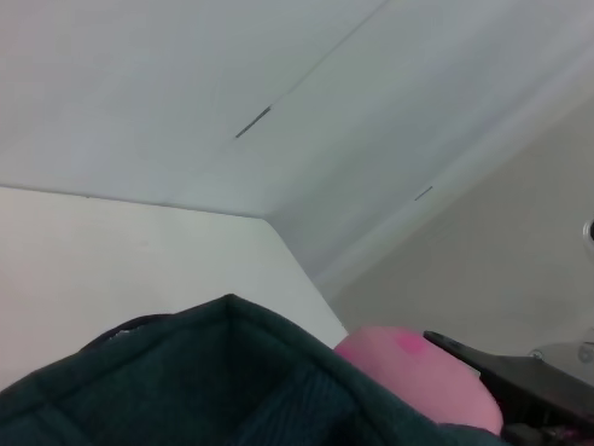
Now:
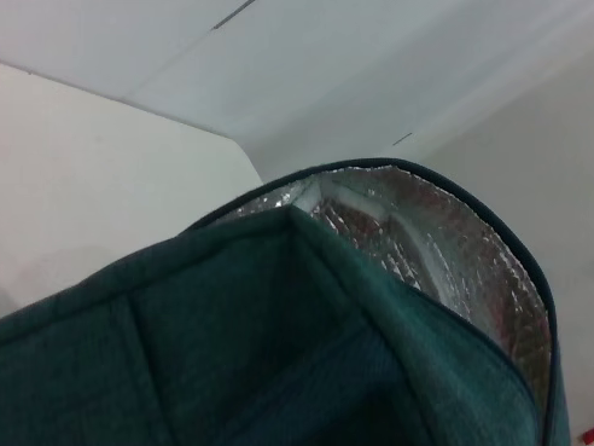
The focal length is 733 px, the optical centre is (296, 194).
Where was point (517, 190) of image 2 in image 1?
[540, 229]
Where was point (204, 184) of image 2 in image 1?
[239, 265]
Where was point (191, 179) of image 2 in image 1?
[227, 263]
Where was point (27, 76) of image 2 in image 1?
[85, 200]
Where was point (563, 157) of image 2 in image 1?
[580, 194]
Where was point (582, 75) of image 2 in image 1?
[589, 115]
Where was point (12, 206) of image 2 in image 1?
[84, 314]
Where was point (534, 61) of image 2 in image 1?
[538, 110]
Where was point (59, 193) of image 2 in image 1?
[119, 296]
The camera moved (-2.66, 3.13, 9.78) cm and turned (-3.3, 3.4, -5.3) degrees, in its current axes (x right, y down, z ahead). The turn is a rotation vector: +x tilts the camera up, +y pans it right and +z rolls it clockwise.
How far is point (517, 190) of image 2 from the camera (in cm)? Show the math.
Match in image 1: (540, 229)
Lens distortion: small
Without the rotation = (540, 229) rotated by (3.3, -3.4, 5.3) degrees = (490, 207)
Shift in x = 490 - 517 = -27 px
Pixels from centre = 490 - 296 = 194 px
Depth = (focal length · move right - pixels from centre · move ahead) / shift = (733 · (-2.66) - 194 · 9.78) / (-27) = (-1949.78 - 1897.32) / (-27) = -3847.1 / (-27) = 142.5 cm
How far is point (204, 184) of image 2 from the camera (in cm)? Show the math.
Match in image 1: (239, 265)
Lens distortion: small
Without the rotation = (239, 265) rotated by (3.3, -3.4, 5.3) degrees = (191, 215)
Shift in y = 215 - 184 = 31 px
Pixels from centre = 215 - 194 = 21 px
Depth = (focal length · move down - pixels from centre · move ahead) / shift = (733 · 3.13 - 21 · 9.78) / 31 = (2294.29 - 205.38) / 31 = 2088.91 / 31 = 67.4 cm
